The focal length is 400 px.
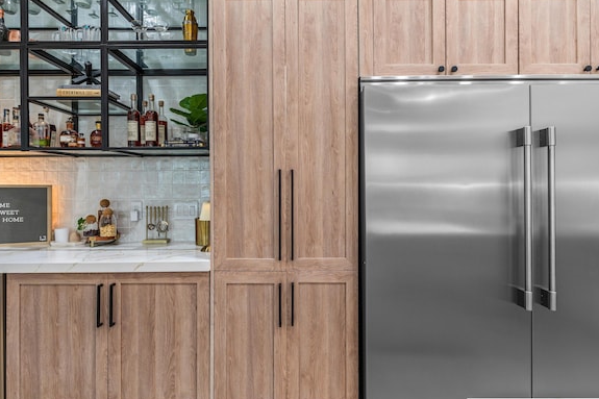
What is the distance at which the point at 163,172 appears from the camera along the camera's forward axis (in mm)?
2532

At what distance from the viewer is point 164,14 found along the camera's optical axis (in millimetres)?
2257

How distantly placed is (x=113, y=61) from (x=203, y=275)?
141cm

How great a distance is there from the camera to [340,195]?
1.90 m

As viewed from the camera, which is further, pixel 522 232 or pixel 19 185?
pixel 19 185

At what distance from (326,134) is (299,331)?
94 cm

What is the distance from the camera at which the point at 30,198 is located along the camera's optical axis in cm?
244

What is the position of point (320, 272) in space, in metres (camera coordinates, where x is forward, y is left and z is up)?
(1.90, -0.10, -0.34)

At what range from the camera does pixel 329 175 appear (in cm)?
190

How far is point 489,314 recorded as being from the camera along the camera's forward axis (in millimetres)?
1810

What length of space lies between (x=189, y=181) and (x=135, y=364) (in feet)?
3.62

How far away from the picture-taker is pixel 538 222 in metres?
1.77

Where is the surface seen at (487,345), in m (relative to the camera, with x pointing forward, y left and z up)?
(1.82, -0.83, -0.65)

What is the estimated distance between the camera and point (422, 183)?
1783 millimetres

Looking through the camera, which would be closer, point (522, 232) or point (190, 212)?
point (522, 232)

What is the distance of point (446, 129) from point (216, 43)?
1134mm

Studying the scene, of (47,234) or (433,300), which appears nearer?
(433,300)

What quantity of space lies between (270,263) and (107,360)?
891 mm

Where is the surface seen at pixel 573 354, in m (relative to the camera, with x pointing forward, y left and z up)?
(1.81, -1.21, -0.68)

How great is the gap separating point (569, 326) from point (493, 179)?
0.73 metres

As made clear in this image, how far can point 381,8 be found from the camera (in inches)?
74.5
